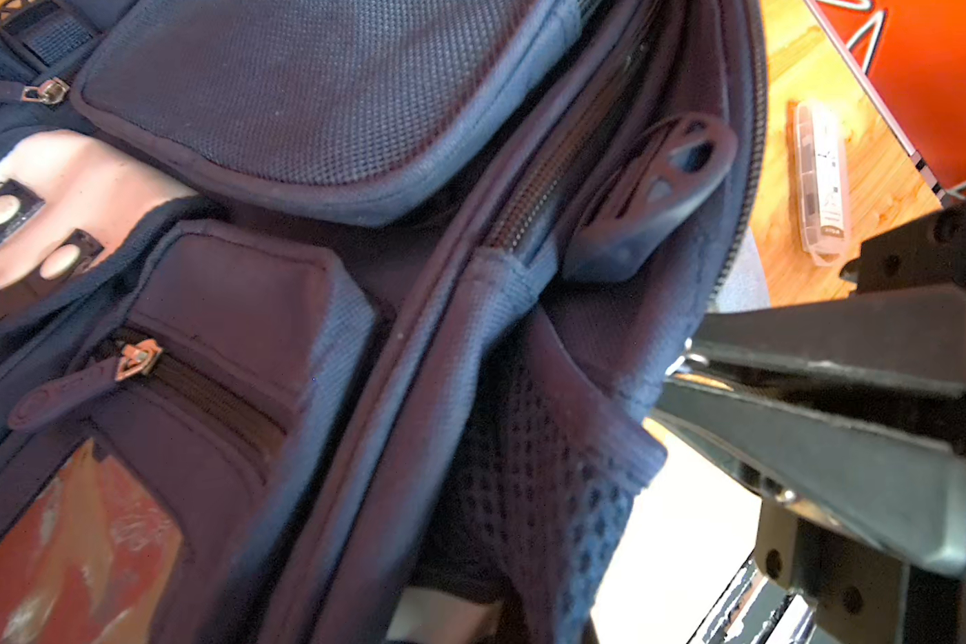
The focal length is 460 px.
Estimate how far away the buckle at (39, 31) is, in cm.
22.7
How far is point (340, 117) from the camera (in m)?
0.13
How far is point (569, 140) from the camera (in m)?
0.10
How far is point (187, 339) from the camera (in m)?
0.13
